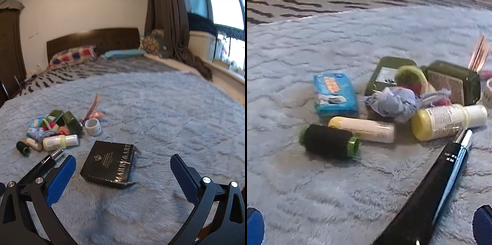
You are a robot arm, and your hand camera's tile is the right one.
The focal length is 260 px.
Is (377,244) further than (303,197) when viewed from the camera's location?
No

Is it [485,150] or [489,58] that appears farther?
[489,58]

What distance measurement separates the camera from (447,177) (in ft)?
0.63

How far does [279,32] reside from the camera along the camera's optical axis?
1.780 feet

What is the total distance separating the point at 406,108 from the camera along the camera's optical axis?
235mm

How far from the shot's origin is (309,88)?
33.6 cm

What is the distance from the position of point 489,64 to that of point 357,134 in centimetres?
26.3

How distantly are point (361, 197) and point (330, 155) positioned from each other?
54mm

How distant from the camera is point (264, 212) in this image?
0.18 m

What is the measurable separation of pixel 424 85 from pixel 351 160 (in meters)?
0.10

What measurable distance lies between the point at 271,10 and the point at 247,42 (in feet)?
1.49

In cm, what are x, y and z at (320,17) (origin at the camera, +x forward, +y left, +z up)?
(62.1, 12.7, 27.4)

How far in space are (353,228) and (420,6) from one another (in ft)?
2.11

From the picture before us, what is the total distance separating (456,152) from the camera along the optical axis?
8.31 inches

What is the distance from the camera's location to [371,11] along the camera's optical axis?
63.0 cm

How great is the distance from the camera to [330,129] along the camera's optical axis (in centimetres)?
23.3

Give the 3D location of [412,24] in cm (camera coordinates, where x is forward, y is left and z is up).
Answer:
(52.5, -9.2, 21.2)

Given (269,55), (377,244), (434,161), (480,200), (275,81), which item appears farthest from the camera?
(269,55)

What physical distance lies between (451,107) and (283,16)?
0.72 metres

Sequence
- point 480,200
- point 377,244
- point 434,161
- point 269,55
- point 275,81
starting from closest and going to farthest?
1. point 377,244
2. point 480,200
3. point 434,161
4. point 275,81
5. point 269,55

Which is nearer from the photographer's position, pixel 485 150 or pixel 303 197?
pixel 303 197

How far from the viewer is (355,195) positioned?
0.658ft

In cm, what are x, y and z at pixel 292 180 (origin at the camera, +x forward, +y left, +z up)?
(21.2, 6.7, -5.0)
